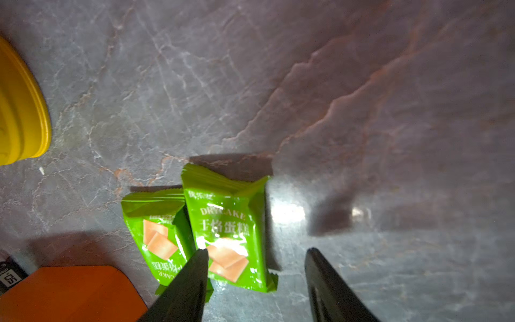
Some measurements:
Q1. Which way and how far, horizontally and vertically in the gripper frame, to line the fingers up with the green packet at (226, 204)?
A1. Left 1.5 centimetres; up 2.5 centimetres.

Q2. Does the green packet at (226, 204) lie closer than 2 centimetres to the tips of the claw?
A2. No.

